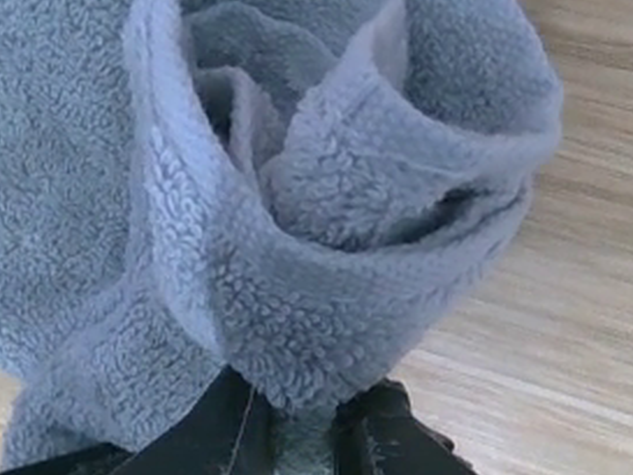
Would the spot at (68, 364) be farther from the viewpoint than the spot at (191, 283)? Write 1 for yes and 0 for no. 1
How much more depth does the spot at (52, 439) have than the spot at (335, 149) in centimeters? About 5 centimetres
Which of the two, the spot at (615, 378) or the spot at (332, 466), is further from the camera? The spot at (615, 378)
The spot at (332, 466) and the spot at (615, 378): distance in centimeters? About 7 centimetres
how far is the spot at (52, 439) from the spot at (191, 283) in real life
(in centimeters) About 6 centimetres
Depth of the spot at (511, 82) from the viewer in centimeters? About 14 centimetres
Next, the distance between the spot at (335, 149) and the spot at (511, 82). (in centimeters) About 4 centimetres
